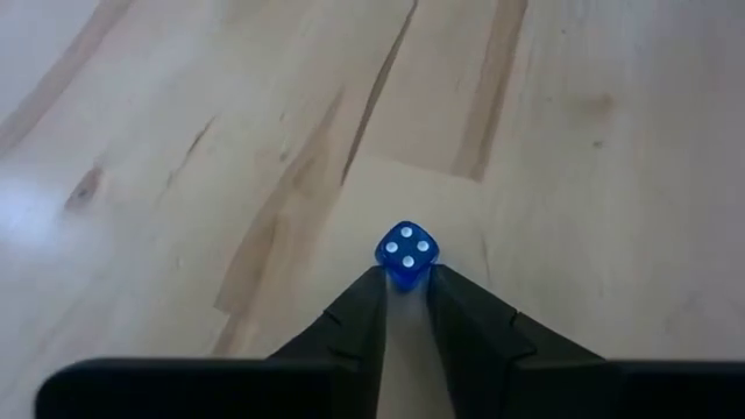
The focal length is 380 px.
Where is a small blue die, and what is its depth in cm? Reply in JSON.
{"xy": [406, 253], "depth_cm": 10.1}
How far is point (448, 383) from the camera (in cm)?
9.0
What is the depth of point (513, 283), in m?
0.105
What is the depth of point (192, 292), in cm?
10.8
